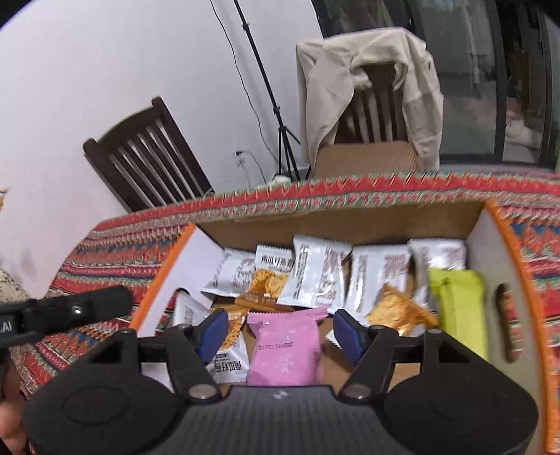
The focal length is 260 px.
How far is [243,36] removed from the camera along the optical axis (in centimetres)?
119.3

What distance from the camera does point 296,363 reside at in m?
0.185

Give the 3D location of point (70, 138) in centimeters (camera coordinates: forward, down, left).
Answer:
(55.8, -28.1, 61.0)

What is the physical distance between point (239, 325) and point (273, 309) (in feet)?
0.121

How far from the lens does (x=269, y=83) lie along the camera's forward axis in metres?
1.387

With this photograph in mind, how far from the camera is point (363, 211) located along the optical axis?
0.244 m

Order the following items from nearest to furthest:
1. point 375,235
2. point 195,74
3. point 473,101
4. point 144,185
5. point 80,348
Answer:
point 375,235 → point 80,348 → point 144,185 → point 195,74 → point 473,101

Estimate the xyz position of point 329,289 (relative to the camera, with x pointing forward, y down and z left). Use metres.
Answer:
(0.243, 0.058, -0.047)

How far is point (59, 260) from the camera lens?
529 mm

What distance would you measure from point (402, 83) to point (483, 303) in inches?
34.63

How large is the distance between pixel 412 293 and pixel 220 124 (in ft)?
4.090

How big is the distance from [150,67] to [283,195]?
878 mm

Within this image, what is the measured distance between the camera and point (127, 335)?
0.077 meters

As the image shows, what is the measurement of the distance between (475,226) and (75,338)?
1.892ft

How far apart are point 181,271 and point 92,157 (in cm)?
62.5

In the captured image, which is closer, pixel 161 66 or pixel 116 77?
pixel 116 77

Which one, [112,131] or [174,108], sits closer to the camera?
[112,131]

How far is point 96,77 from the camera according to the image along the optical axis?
0.610 metres

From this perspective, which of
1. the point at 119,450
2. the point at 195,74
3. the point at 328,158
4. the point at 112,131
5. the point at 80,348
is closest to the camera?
the point at 119,450

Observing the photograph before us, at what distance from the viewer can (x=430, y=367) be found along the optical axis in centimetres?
5.7

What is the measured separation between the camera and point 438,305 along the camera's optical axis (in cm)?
18.3

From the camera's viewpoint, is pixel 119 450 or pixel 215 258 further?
pixel 215 258

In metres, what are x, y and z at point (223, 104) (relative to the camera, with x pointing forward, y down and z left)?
(1.244, -0.646, 0.292)
